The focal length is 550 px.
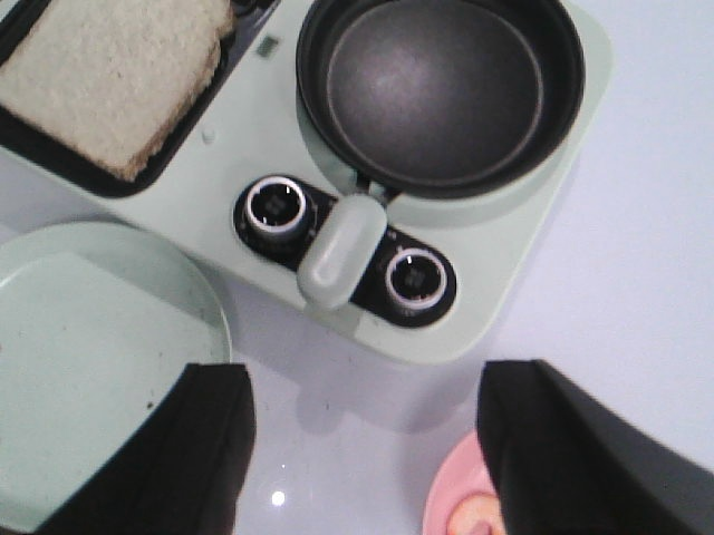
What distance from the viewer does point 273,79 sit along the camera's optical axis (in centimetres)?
33.3

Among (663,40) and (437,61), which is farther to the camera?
(663,40)

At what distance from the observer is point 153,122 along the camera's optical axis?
312 mm

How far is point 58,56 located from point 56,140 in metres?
0.048

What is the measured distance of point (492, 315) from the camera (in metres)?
0.306

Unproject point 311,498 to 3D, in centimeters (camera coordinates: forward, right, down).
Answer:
(33.6, -2.5, 14.8)

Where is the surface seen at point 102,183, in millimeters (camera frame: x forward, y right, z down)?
(314, -143, -40)

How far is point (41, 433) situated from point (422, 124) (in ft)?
0.961

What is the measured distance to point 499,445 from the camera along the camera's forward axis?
0.098m

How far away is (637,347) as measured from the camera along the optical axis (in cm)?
36.4

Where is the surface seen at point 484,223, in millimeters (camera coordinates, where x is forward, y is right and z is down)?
(318, 76, -18)

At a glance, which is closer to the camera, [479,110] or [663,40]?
[479,110]

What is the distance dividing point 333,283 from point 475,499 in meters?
0.164

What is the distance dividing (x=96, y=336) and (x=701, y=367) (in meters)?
0.389

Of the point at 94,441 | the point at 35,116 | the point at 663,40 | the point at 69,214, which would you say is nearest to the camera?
the point at 35,116

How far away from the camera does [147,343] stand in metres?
0.346

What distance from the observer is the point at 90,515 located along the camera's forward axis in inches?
2.86

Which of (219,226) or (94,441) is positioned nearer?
(219,226)

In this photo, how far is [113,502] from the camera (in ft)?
0.245

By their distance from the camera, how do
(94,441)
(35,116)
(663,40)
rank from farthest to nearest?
1. (663,40)
2. (94,441)
3. (35,116)

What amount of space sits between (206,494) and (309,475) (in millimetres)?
280

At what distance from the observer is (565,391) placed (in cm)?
9.4

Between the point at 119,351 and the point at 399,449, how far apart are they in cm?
18.5
